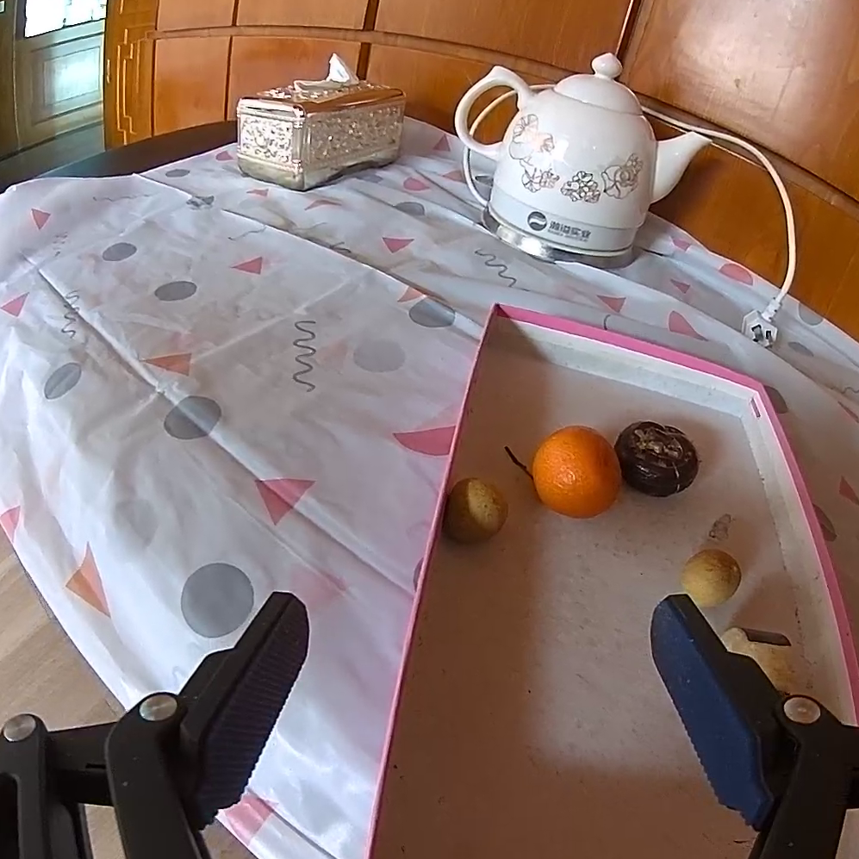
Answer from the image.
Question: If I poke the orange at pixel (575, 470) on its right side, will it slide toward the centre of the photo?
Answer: Yes.

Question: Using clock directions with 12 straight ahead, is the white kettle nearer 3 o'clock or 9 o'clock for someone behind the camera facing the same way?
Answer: 3 o'clock.

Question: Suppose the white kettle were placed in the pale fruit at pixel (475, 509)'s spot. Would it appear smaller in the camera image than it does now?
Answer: No.

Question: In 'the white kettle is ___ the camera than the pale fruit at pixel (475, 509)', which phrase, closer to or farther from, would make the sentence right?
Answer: Farther from.

